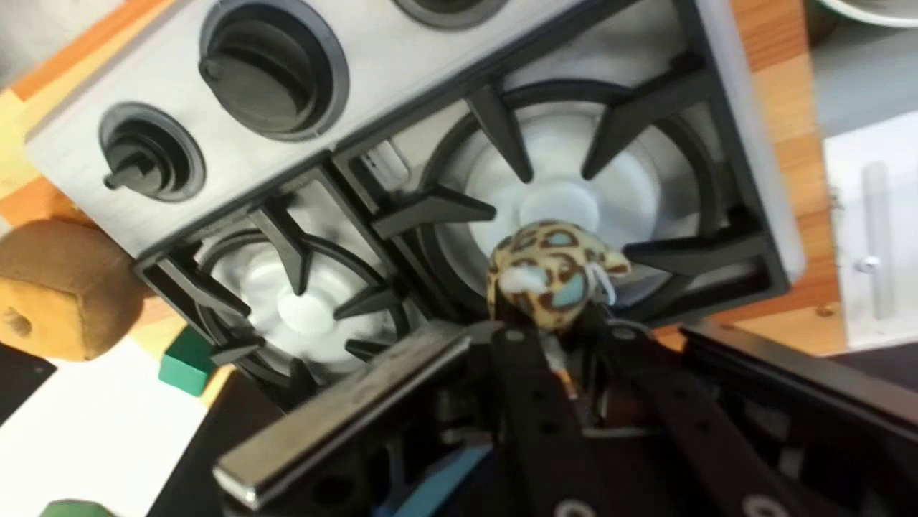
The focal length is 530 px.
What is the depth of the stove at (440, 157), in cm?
23.6
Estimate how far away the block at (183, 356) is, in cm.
29.7
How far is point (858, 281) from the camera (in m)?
0.23
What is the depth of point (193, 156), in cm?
22.9
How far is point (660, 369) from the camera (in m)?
0.11
